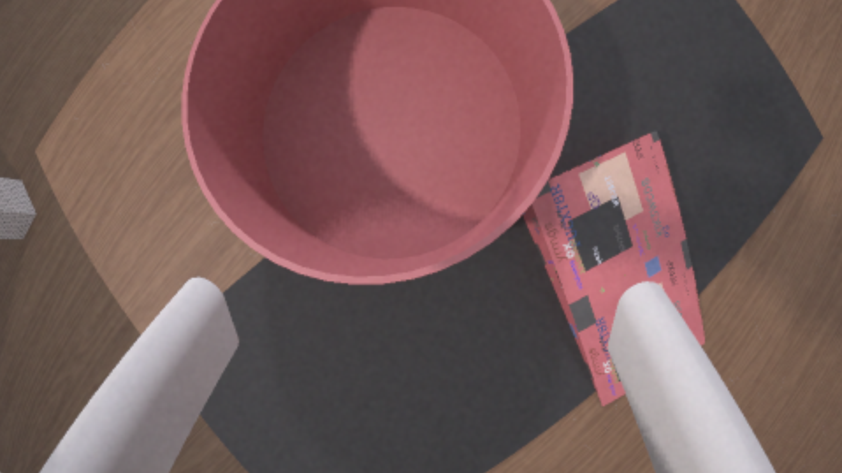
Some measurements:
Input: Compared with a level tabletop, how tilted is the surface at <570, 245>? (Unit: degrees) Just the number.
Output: 13
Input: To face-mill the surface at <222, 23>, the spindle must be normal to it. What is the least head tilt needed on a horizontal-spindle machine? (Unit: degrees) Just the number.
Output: 0
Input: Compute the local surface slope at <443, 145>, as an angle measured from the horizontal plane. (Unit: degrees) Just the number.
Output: 0
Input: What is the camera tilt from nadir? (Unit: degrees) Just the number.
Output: 2
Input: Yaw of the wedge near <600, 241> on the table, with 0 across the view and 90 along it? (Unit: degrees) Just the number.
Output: 66
